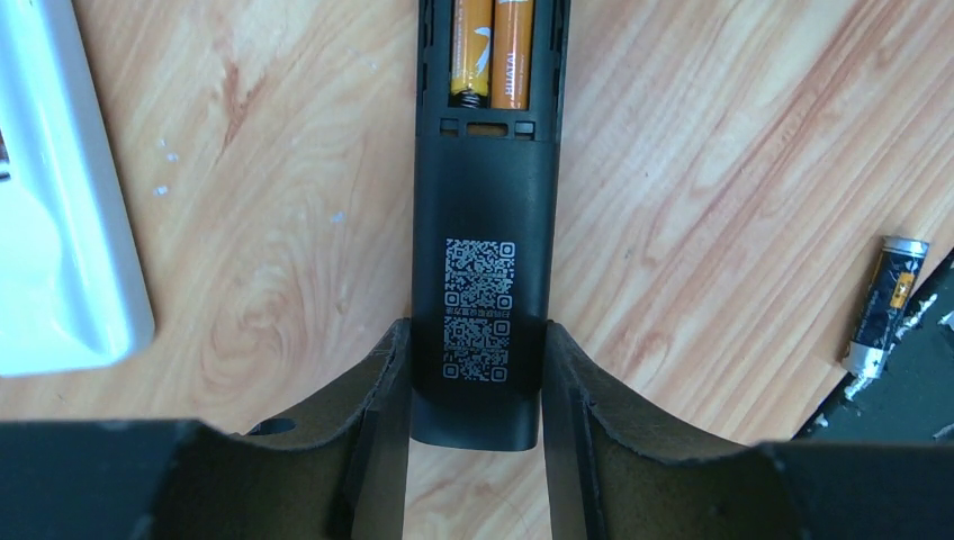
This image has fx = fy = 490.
Input: Measured horizontally, which is nearer the left border of the photo: the black remote control at (478, 258) or the dark grey battery at (889, 304)?
Output: The black remote control.
Input: In the camera's view, which way would the dark grey battery at (889, 304) need to slide to line up with the black remote control at (478, 258): left or right?
Output: Left.
